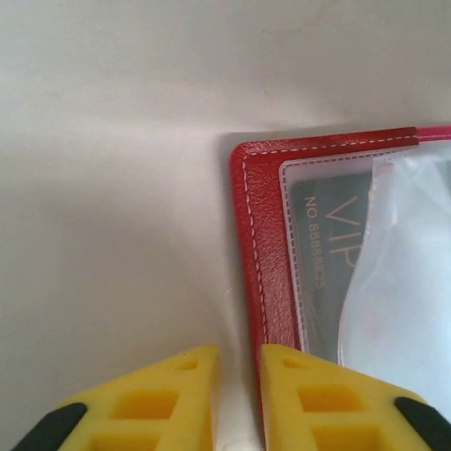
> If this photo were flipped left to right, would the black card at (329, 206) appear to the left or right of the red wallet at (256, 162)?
left
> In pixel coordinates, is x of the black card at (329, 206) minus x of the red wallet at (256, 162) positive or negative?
positive
